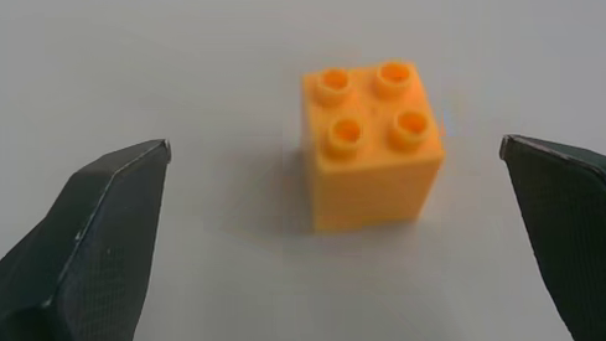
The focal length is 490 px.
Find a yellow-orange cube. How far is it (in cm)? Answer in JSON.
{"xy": [372, 144], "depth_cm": 12.0}
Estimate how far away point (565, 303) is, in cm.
7.8
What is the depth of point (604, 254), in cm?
7.0
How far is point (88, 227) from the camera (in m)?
0.063
